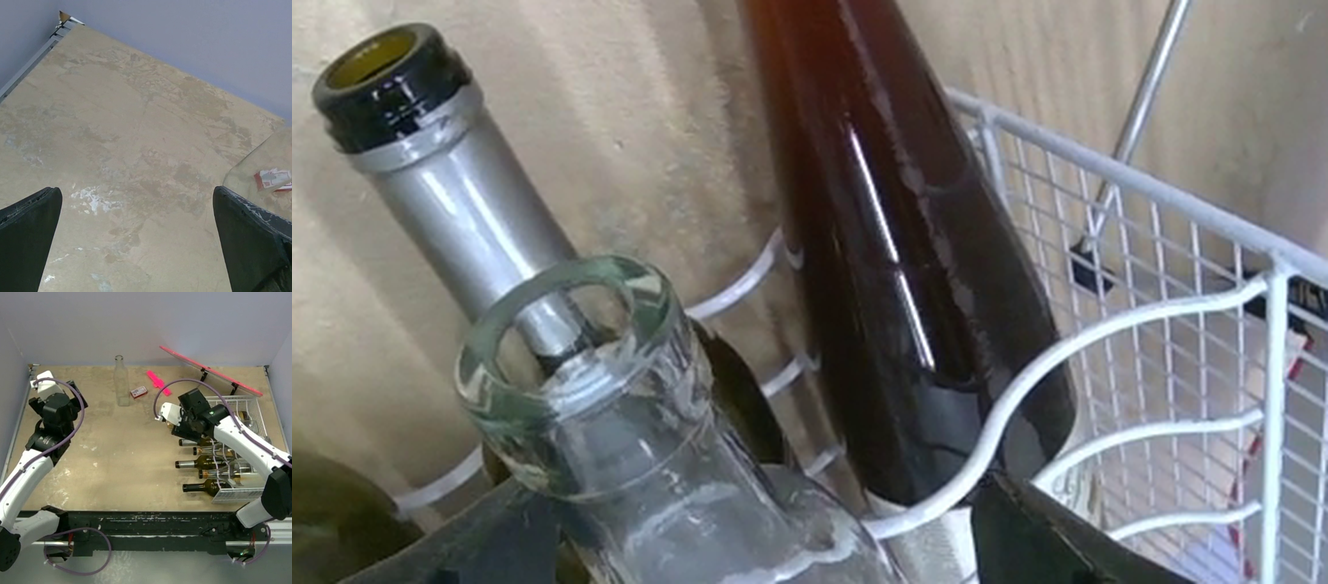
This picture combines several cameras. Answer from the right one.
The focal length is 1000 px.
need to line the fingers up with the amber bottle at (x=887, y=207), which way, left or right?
right
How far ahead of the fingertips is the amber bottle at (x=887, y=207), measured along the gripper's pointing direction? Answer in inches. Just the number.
4.0
